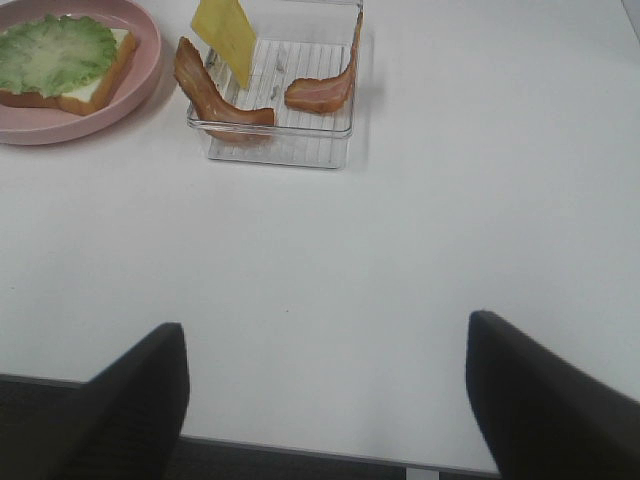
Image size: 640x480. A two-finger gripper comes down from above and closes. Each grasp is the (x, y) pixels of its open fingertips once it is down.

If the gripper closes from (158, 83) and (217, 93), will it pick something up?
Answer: Yes

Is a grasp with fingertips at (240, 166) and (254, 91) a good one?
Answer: Yes

